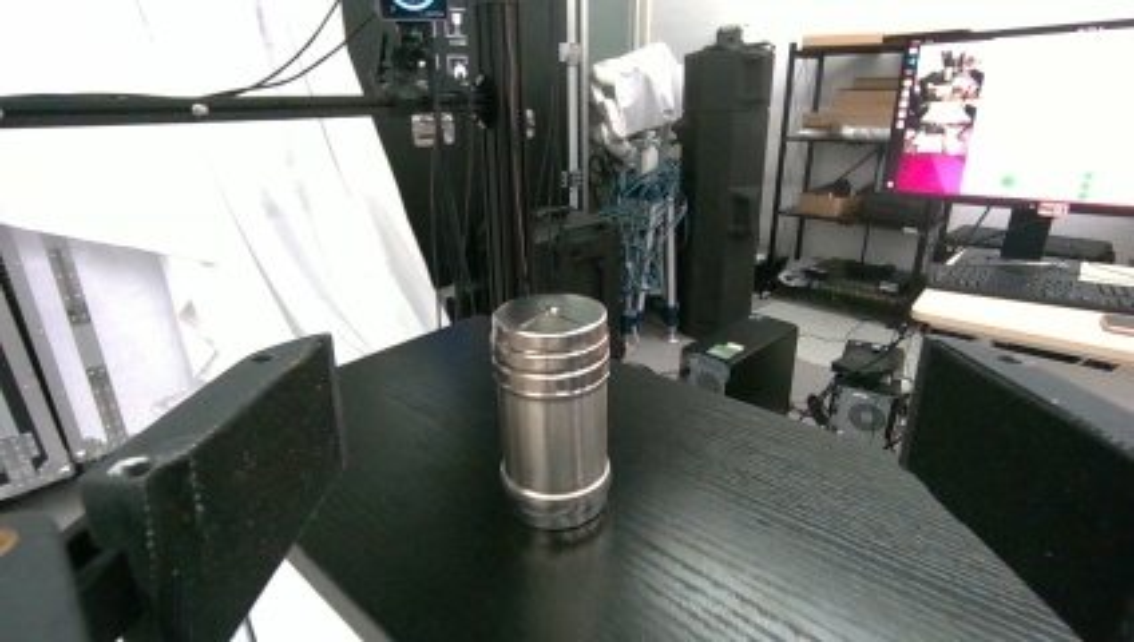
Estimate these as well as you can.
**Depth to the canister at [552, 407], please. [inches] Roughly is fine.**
8 in

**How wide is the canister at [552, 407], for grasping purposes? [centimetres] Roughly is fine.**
4 cm

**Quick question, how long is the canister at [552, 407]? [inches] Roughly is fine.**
3 in

